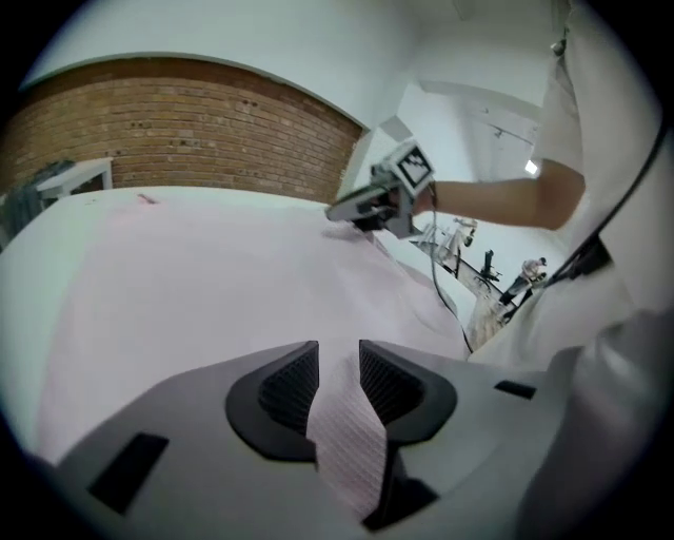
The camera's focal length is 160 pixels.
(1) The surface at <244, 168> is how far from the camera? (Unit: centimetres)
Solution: 109.3cm
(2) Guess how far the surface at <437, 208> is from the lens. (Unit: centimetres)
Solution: 29.7cm
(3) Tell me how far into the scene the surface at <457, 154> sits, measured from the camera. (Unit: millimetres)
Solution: 2722mm
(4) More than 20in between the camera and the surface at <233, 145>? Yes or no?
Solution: yes
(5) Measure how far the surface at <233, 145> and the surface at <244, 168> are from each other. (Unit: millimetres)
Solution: 214mm
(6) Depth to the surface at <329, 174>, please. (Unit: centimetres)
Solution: 158.9cm
